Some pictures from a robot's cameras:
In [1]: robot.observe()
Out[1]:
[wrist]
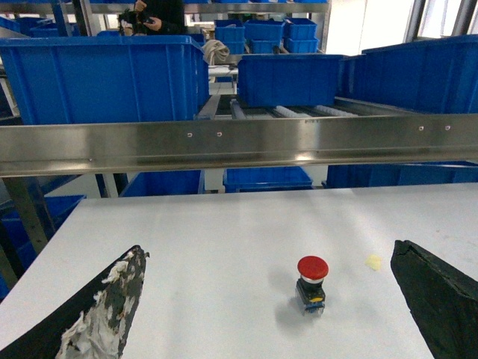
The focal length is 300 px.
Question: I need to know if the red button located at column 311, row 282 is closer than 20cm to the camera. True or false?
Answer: false

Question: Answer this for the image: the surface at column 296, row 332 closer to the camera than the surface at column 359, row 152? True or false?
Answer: true

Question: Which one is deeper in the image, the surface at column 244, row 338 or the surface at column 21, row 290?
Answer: The surface at column 21, row 290, I'd say.

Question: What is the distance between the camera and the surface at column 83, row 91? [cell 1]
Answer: The camera is 54.3cm from the surface at column 83, row 91.

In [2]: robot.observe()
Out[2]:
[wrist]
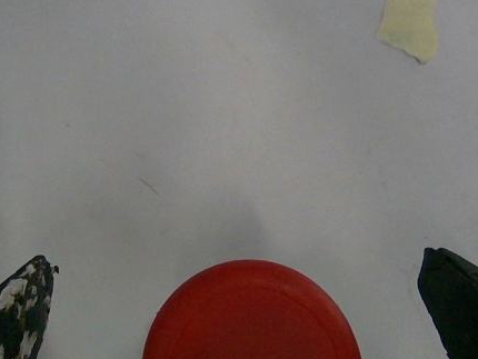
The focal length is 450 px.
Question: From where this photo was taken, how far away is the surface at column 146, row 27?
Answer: Looks like 16.7cm.

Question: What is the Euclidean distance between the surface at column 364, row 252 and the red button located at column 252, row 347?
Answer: Somewhere around 8.7cm.

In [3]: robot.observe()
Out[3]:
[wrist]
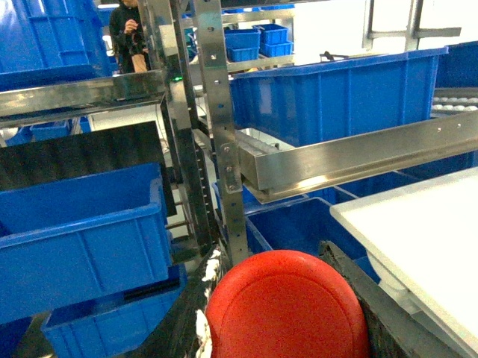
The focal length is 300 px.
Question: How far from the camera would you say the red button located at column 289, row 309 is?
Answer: Approximately 6.9cm.

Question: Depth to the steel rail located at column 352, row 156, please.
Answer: It's about 62.5cm away.

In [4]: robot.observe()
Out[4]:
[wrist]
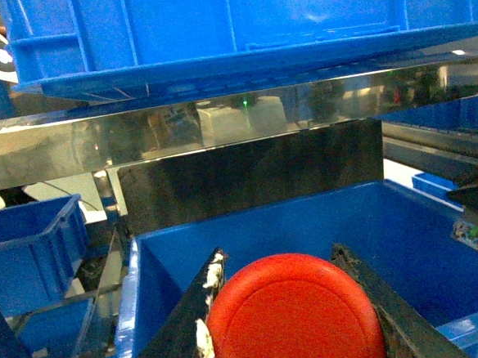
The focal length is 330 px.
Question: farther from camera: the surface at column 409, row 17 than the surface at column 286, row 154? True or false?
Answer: false

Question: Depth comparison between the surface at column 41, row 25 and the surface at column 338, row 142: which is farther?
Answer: The surface at column 338, row 142 is deeper.

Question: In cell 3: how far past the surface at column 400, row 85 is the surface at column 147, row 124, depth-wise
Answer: Roughly 22.1cm.

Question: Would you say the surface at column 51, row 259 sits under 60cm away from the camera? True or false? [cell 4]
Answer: false

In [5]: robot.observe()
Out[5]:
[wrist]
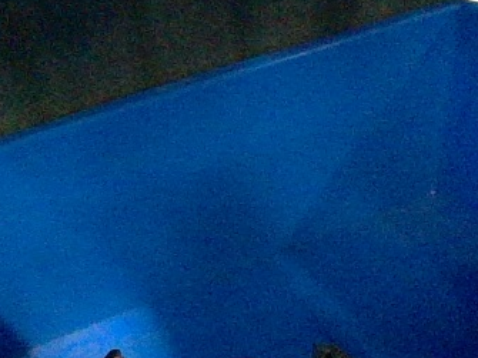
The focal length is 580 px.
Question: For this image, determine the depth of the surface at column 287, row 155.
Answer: Estimated at 44.0cm.

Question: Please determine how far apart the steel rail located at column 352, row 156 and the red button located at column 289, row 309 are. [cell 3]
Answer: Somewhere around 60.0cm.

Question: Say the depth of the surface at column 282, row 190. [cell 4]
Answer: Its depth is about 59.2cm.

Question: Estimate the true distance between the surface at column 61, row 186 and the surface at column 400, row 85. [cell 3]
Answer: roughly 84.9cm

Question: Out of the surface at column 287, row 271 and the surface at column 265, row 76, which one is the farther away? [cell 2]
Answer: the surface at column 265, row 76

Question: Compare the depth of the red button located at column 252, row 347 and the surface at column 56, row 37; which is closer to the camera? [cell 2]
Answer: The red button located at column 252, row 347.

